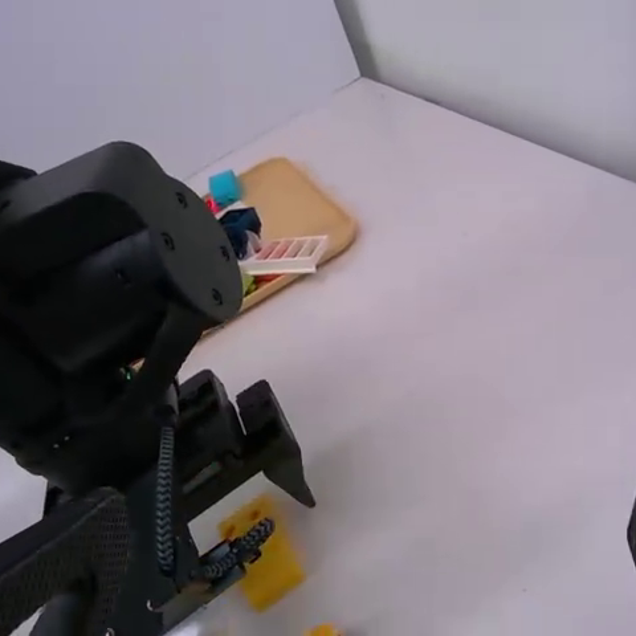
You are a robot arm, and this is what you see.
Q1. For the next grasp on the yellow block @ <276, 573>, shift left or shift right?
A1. Left.

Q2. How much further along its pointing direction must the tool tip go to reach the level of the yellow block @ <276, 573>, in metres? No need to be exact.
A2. 0.13 m.

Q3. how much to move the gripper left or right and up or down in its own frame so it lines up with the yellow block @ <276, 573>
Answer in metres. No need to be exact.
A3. 0.06 m to the left, then 0.18 m down.

